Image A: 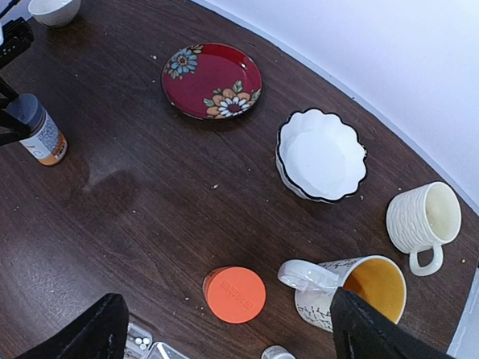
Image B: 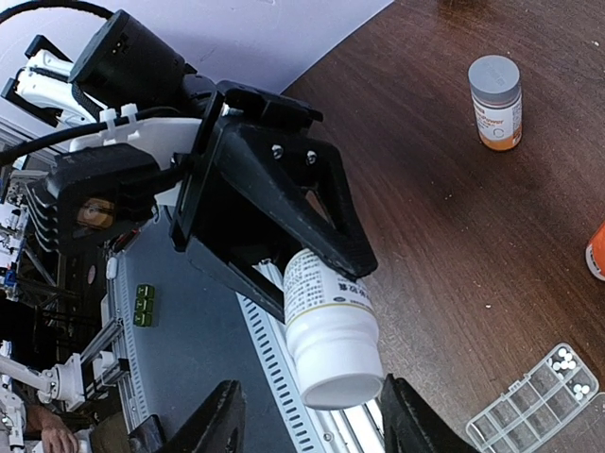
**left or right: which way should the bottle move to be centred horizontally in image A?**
Right

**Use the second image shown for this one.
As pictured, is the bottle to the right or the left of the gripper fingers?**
Right

